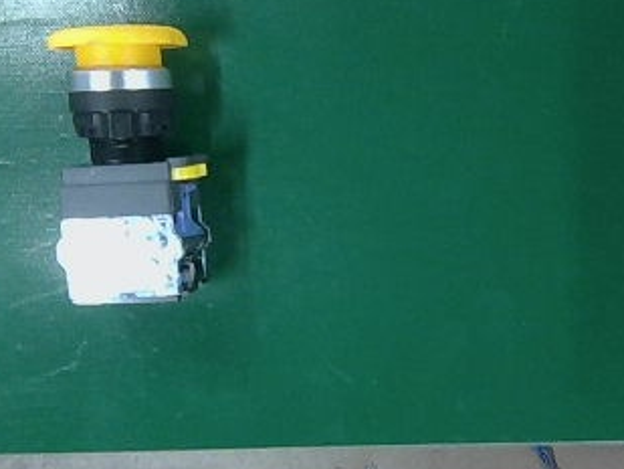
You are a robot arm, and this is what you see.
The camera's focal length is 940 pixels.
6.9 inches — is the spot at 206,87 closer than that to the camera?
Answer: no
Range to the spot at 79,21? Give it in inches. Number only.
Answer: 11.8
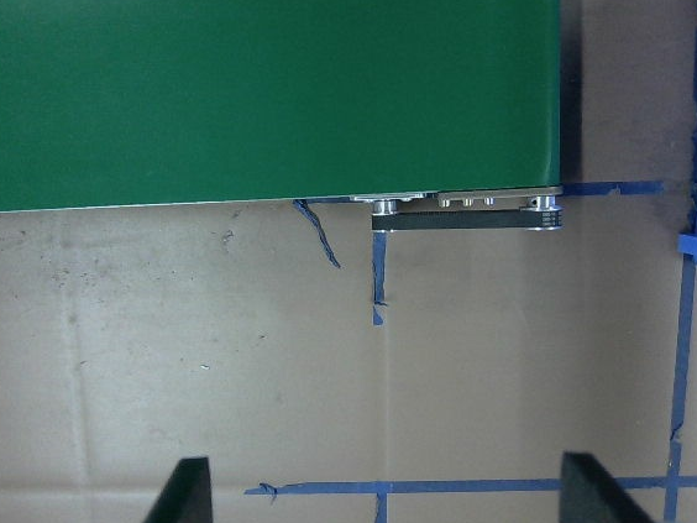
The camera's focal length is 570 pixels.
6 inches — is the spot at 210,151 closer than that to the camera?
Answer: no
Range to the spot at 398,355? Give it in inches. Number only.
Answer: 18.0
